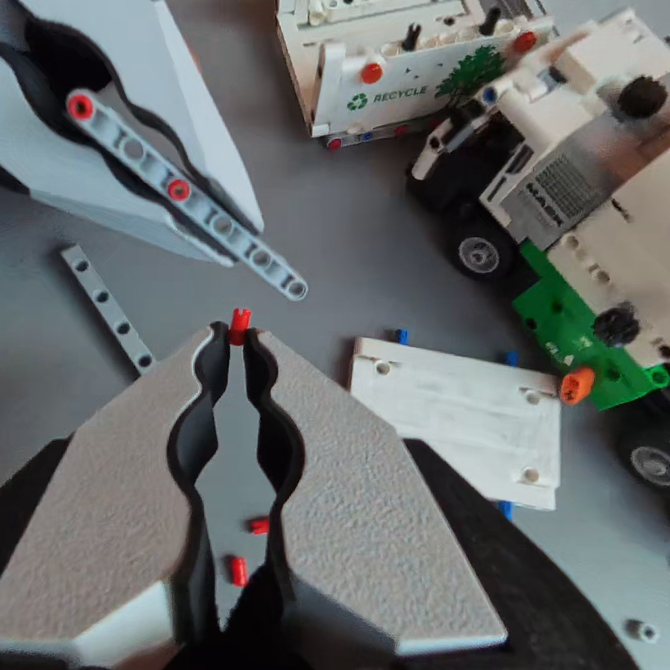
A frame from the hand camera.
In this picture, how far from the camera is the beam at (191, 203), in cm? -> 15.7 centimetres.
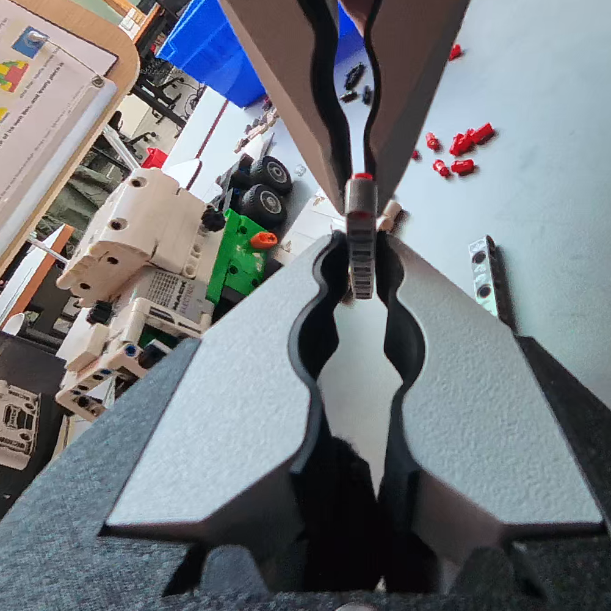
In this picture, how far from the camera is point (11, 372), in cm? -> 46.9 centimetres.
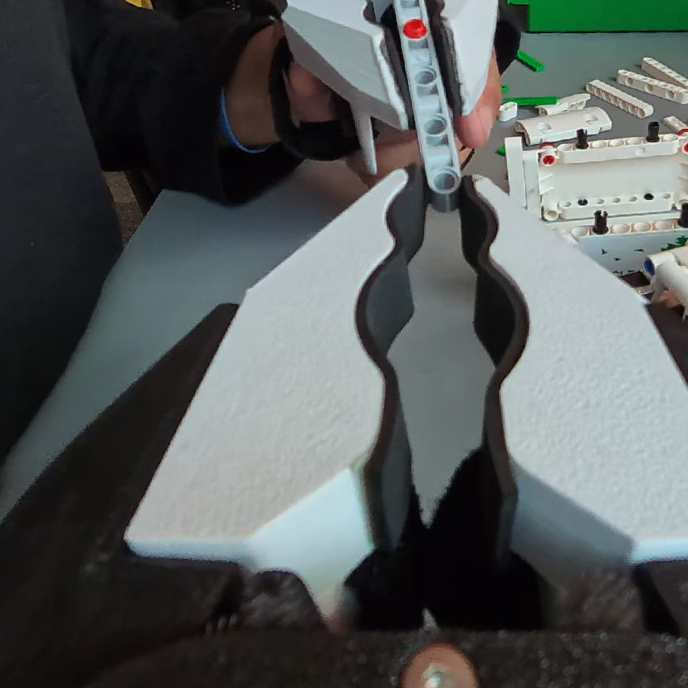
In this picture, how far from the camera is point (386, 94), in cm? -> 14.5 centimetres.
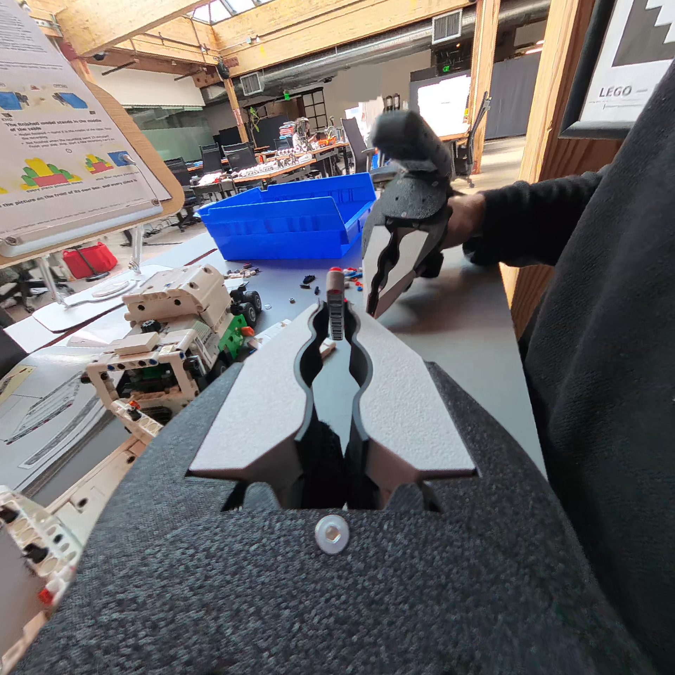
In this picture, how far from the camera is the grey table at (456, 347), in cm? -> 26.5 centimetres.
